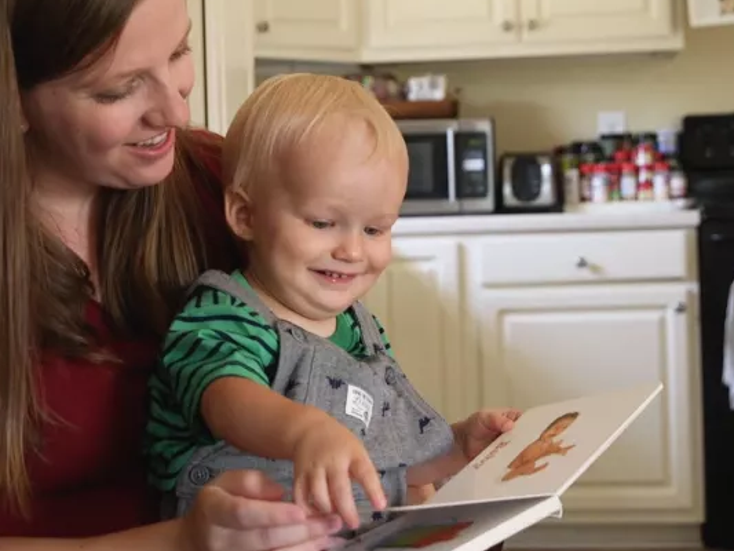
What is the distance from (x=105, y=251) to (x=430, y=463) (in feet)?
1.14

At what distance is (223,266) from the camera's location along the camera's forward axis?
116cm

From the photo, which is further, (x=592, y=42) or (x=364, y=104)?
(x=592, y=42)

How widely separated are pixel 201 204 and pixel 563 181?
8.57ft

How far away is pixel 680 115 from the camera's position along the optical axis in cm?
389

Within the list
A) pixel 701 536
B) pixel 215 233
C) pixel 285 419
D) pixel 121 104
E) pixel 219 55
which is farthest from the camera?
pixel 701 536

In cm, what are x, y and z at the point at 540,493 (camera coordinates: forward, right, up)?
(72, 10, -13)

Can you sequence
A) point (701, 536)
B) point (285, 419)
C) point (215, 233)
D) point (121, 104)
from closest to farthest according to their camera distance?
point (285, 419)
point (121, 104)
point (215, 233)
point (701, 536)

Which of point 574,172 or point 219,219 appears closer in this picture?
point 219,219

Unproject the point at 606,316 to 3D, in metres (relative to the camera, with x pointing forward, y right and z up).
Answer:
(3.25, 0.63, -0.11)

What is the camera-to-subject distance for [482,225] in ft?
10.6

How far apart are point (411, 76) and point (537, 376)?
114cm

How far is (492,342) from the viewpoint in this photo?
3276 mm

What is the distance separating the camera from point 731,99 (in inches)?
153

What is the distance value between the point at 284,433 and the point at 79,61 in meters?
0.35

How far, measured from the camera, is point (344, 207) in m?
1.01

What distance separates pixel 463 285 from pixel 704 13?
1.04 m

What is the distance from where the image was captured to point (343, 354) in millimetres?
1026

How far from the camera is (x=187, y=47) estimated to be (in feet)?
3.35

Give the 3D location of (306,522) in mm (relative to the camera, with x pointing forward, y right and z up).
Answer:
(745, -38, -154)

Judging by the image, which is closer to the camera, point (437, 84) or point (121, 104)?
point (121, 104)

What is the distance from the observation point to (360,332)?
1.11 meters

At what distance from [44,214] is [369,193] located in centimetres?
29
